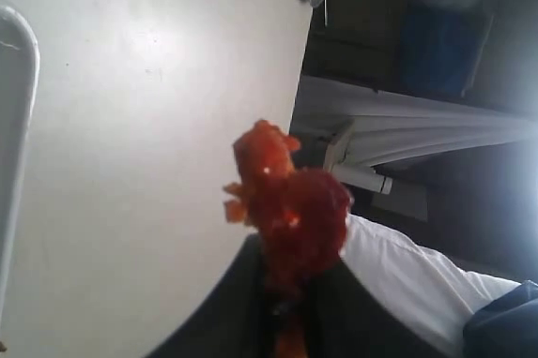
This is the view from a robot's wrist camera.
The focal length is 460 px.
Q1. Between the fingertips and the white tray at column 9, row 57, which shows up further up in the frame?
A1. the white tray at column 9, row 57

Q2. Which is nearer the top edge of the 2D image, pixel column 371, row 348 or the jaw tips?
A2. the jaw tips

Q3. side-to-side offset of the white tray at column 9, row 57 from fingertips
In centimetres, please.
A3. left 12.4

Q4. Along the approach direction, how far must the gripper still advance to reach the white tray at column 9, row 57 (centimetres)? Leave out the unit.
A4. 11.2

